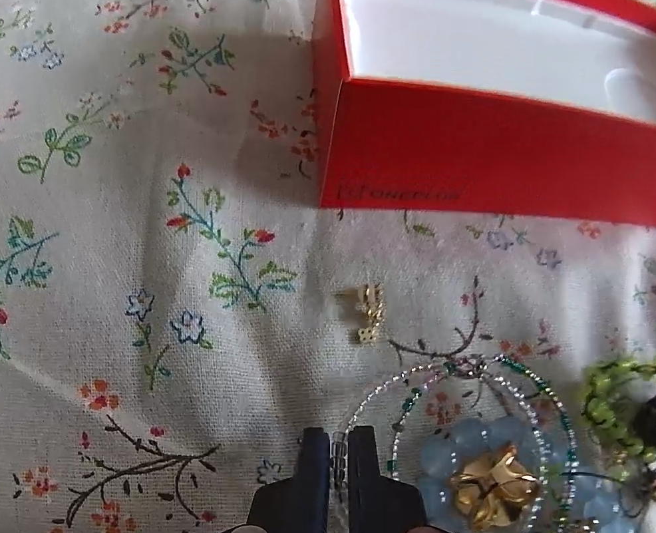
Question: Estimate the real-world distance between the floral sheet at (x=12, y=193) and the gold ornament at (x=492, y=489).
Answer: 0.186 metres.

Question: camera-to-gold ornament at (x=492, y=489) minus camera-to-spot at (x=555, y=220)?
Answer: -0.045 metres.

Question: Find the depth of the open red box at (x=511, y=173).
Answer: 0.148 metres.

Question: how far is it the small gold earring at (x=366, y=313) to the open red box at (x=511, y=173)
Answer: 0.065 metres.

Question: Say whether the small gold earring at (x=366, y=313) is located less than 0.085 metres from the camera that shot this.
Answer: No.

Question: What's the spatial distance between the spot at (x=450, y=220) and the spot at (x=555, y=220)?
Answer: 0.044 metres.

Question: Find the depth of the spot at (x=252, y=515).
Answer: 0.086 metres.

